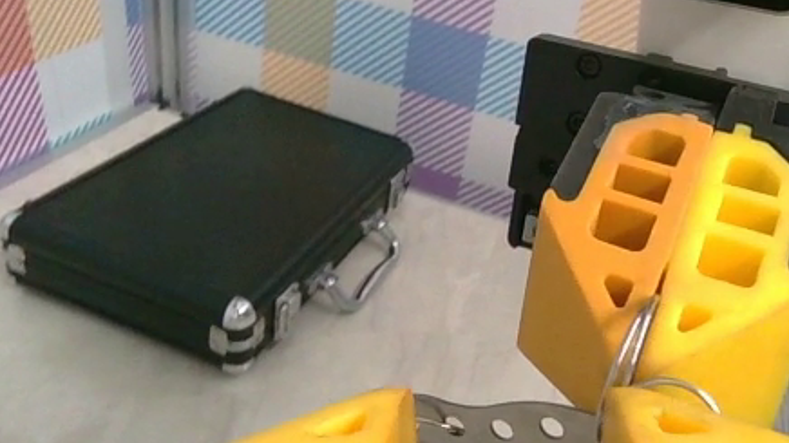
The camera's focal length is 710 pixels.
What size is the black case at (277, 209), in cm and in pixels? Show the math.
Real size ~ 30.9 cm
Opposite edges: (92, 309), (403, 143)
Size in the image = sqrt((403 - 92)**2 + (309 - 143)**2) = 353 px
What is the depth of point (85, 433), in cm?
44.4
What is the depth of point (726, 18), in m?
0.17
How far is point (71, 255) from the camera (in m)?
0.50
